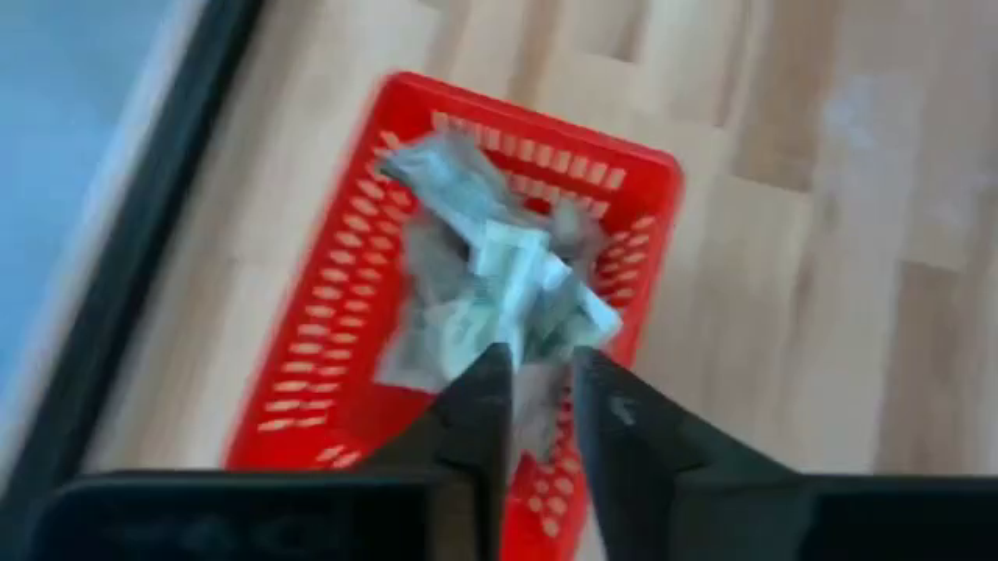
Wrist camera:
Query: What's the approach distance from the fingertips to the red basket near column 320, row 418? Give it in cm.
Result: 7.3 cm in the pointing direction.
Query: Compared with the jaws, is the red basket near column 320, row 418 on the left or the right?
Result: Left, that's it.
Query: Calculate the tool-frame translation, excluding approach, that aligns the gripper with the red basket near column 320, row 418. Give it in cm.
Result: It's 8.3 cm left and 6.3 cm down in the gripper's frame.
